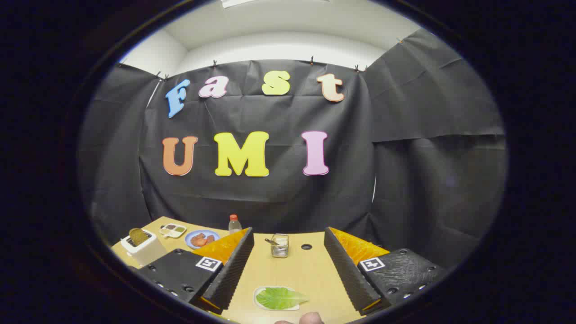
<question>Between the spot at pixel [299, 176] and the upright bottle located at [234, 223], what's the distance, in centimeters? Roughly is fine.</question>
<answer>50 cm</answer>
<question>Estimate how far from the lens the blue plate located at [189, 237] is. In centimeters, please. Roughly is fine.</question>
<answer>53 cm</answer>
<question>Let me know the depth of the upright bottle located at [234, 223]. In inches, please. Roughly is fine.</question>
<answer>21 in</answer>
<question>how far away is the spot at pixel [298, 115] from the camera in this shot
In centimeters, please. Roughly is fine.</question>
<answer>88 cm</answer>
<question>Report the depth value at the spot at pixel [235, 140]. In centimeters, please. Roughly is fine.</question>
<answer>85 cm</answer>
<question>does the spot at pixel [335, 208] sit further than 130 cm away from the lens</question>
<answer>no</answer>
